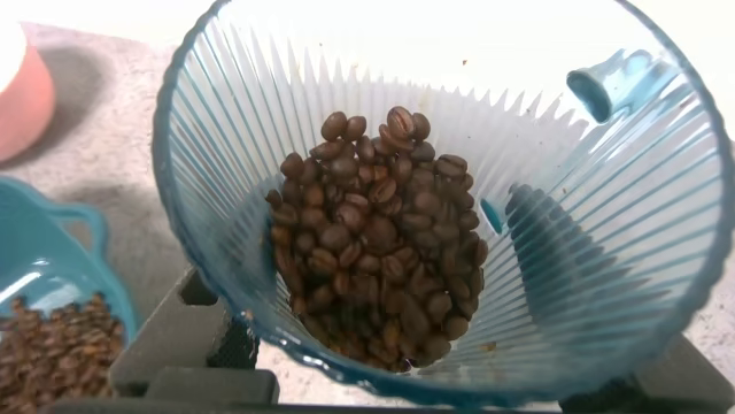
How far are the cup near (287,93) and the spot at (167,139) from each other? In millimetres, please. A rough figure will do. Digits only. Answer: 51
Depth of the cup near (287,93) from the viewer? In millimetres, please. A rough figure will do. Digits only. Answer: 120
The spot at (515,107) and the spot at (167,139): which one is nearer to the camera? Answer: spot at (167,139)
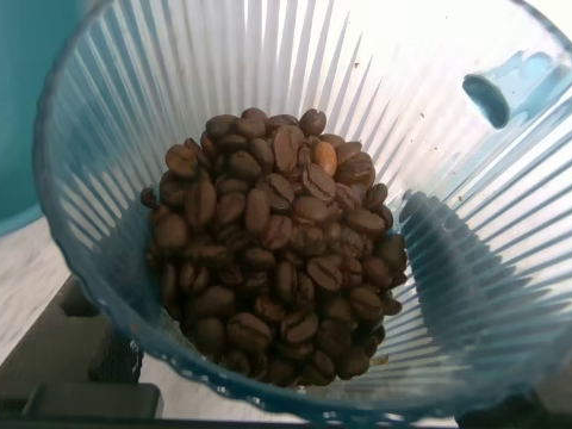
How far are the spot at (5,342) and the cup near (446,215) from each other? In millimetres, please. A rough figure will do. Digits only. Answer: 224
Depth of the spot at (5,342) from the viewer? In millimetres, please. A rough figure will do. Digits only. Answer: 194
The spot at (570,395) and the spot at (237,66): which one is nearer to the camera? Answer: spot at (570,395)
